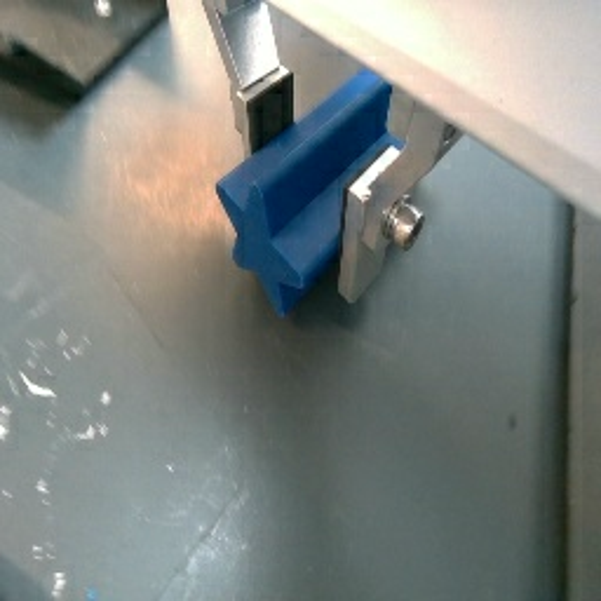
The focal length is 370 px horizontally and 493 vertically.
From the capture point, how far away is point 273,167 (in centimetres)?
11.8

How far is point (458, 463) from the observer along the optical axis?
0.127 m

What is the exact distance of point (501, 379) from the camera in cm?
14.1

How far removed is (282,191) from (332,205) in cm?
2.0

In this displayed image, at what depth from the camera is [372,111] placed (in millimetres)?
144

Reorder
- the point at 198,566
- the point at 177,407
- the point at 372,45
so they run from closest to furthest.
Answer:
the point at 372,45
the point at 198,566
the point at 177,407

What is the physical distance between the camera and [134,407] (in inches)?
5.09

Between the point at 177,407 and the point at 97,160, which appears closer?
the point at 177,407

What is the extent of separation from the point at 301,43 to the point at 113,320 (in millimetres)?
175

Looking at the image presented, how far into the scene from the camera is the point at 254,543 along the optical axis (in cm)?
11.3

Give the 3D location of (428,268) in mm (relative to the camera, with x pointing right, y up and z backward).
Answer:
(60, 11, -162)

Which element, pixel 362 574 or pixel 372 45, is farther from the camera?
pixel 362 574

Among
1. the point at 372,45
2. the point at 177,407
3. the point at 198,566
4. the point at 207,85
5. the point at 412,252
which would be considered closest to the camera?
the point at 372,45

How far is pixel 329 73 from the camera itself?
22.0 centimetres

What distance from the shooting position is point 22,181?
6.75 inches

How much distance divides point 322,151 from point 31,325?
0.399 ft

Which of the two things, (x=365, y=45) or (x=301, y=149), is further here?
(x=301, y=149)

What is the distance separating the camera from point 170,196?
172 mm

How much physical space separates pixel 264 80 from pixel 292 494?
106 millimetres

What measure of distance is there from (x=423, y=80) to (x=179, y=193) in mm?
133

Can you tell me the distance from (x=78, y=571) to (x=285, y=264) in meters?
0.093

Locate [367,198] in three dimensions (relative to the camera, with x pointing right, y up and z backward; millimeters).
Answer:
(21, 22, -103)

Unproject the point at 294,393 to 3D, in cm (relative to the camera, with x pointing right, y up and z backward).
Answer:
(0.0, -2.6, -13.4)
